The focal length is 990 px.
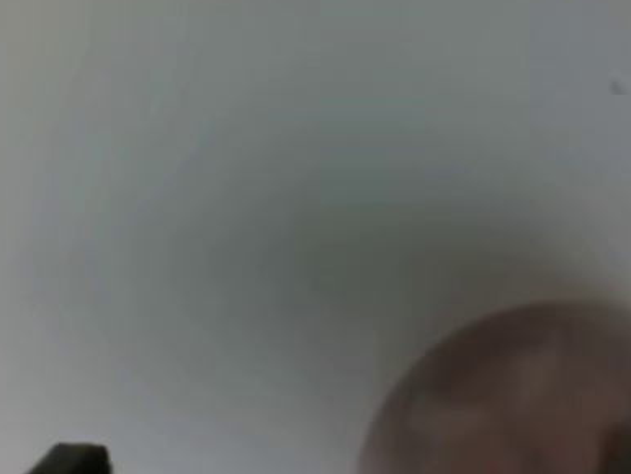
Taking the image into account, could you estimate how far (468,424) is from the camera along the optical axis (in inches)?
6.39

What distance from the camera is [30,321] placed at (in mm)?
157

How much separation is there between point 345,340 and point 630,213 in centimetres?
4.9

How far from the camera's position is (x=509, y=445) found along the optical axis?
0.163m

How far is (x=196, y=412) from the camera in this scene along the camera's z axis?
16.0 centimetres

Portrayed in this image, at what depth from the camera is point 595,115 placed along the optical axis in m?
0.154

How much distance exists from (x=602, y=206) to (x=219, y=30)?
0.066 meters

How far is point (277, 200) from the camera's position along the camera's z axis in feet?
0.507

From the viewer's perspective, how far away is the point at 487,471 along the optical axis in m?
0.164

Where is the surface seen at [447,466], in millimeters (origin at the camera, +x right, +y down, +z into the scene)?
(22, 38, 163)

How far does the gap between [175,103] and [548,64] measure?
0.057 m

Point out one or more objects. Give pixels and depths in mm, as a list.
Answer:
- translucent pink cup (517, 455): 162 mm

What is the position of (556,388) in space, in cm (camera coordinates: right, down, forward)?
(3.8, 2.4, 15.8)

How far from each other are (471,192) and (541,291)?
0.066 feet

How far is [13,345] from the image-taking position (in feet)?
0.517
